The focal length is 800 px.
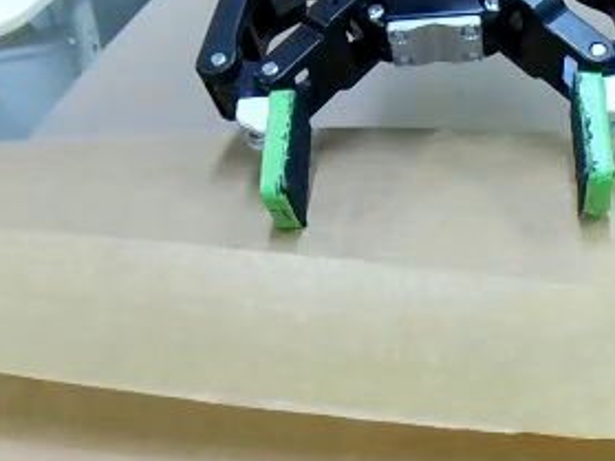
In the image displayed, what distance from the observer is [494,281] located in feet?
0.623

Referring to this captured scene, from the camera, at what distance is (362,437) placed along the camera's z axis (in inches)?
6.95

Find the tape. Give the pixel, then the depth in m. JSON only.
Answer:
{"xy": [300, 329], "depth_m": 0.185}

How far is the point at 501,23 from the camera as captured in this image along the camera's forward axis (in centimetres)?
24.4

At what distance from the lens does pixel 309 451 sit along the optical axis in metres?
0.176

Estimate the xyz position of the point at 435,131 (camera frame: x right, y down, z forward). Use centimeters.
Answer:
(4.3, -3.5, 27.5)

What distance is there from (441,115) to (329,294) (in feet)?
1.055

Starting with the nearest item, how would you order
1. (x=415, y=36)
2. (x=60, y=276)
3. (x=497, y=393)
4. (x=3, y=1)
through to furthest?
(x=497, y=393) < (x=60, y=276) < (x=415, y=36) < (x=3, y=1)

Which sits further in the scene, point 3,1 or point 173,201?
point 3,1

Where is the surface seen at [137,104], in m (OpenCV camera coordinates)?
(-0.125, -0.092, 0.573)

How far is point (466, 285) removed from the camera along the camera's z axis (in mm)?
190

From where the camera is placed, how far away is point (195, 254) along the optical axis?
205 mm

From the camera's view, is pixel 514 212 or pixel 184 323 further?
pixel 514 212

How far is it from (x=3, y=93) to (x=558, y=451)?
1.379 metres

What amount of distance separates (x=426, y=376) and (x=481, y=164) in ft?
0.339

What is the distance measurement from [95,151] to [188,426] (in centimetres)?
14.4

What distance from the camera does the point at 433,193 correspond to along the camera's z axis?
0.246 m

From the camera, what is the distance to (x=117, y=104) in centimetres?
57.7
